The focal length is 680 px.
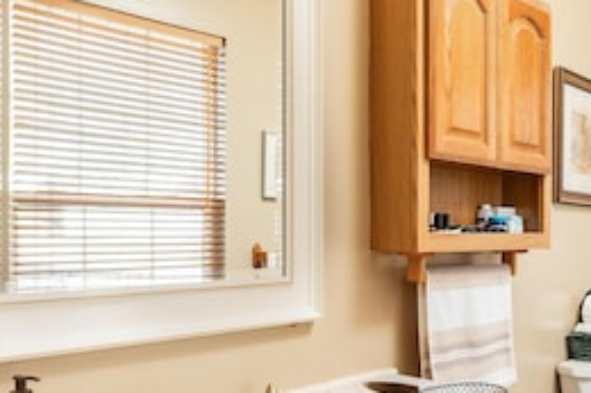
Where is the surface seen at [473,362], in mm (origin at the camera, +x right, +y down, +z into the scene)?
(458, 425, 1676)

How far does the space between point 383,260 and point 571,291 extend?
38.8 inches

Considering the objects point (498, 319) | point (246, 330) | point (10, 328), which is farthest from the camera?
point (498, 319)

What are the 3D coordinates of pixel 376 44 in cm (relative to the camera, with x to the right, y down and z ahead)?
(19, -35, 159)

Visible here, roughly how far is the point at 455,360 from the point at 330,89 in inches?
28.4

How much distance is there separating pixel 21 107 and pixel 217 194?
352 millimetres

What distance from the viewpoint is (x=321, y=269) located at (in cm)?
146

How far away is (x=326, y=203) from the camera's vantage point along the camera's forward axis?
1.49m

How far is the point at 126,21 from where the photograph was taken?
1225mm

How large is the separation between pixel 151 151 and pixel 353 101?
51 cm

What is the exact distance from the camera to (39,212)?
3.71ft

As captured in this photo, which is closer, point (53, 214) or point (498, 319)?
point (53, 214)

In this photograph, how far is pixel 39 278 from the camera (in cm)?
111

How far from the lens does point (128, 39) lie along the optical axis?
122 cm

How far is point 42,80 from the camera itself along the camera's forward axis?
1.14m

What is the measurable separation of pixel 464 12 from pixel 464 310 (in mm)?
725

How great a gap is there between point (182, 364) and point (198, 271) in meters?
0.17

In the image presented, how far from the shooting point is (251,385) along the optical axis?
1363 mm

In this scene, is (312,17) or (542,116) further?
(542,116)

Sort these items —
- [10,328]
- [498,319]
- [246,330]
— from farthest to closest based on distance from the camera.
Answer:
[498,319] → [246,330] → [10,328]

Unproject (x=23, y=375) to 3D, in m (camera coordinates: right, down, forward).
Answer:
(-0.39, 0.27, 1.10)

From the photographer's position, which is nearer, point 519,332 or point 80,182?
point 80,182

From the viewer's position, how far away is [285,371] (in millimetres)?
1414
